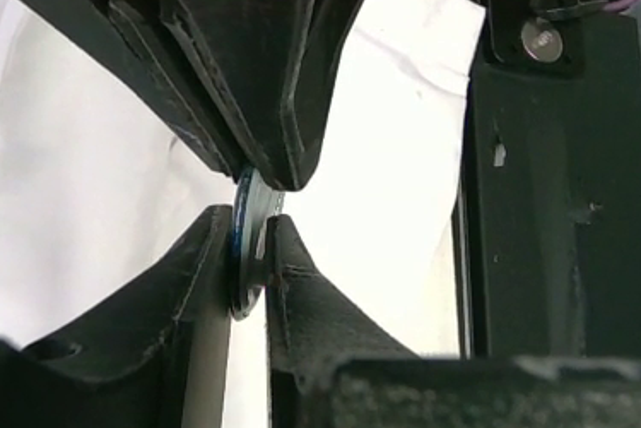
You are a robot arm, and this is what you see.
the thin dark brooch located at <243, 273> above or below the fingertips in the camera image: below
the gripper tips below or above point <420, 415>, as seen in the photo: above
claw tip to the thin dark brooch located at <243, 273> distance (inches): 2
